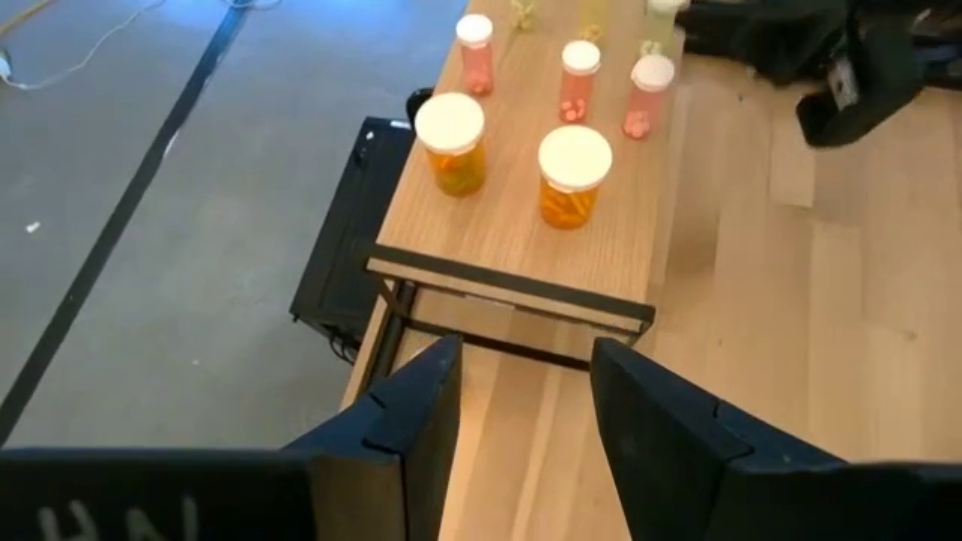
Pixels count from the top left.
**After img = np.fliplr(img), which side of the white cap located at (448, 120) is the small pink-red medicine bottle located at (653, 72) on, left or right?**
left

**From the camera's view, the small pink medicine bottle located at (475, 27) is on which side of the small pink-red medicine bottle located at (653, 72): right or left?**
left

**If you read the image row by row starting at the bottom edge, which of the white cap located at (448, 120) or the small pink medicine bottle located at (475, 27) comes up first?**
the white cap

